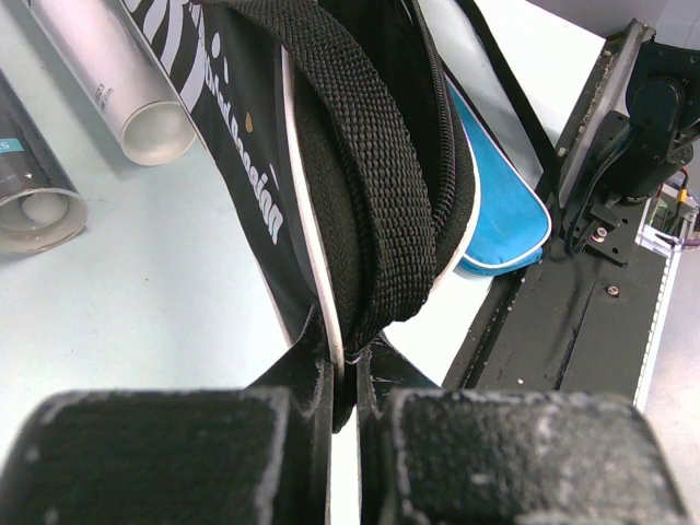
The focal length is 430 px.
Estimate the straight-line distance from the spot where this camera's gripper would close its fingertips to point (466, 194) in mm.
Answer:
58

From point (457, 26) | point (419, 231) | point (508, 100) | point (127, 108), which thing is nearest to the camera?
point (419, 231)

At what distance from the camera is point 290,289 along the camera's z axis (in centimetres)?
13.5

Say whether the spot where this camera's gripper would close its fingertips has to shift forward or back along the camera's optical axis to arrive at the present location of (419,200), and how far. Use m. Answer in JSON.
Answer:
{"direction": "back", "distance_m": 0.048}

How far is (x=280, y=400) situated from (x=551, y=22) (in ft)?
2.24

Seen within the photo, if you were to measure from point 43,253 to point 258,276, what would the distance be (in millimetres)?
167

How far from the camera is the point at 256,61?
4.91 inches

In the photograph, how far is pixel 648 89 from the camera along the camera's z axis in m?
0.34

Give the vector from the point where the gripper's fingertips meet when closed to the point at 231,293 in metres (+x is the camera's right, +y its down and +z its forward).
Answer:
(-0.094, 0.004, 0.186)

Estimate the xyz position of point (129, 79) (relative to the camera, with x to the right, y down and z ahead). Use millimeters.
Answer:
(-179, -149, 337)

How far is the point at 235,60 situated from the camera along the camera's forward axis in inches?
5.40

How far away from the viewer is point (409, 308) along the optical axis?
0.344 ft

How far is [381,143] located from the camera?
100 mm

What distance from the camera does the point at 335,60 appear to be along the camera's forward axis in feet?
0.34

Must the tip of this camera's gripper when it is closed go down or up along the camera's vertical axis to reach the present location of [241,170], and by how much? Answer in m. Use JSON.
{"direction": "up", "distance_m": 0.052}

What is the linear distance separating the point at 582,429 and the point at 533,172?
1.489ft

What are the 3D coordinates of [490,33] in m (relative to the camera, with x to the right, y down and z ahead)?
(0.170, -0.288, 0.525)

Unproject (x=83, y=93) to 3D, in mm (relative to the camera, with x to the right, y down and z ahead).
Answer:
(-258, -164, 403)

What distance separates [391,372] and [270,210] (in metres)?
0.07

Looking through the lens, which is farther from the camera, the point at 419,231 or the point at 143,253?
the point at 143,253

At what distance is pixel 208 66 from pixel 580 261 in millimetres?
357

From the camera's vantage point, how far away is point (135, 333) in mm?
312

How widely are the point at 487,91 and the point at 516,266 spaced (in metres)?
0.23

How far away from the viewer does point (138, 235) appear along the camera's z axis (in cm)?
34.7

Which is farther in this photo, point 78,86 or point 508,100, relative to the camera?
point 508,100

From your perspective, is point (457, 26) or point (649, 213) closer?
point (649, 213)

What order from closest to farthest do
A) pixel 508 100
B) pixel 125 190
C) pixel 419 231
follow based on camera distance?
pixel 419 231 → pixel 125 190 → pixel 508 100
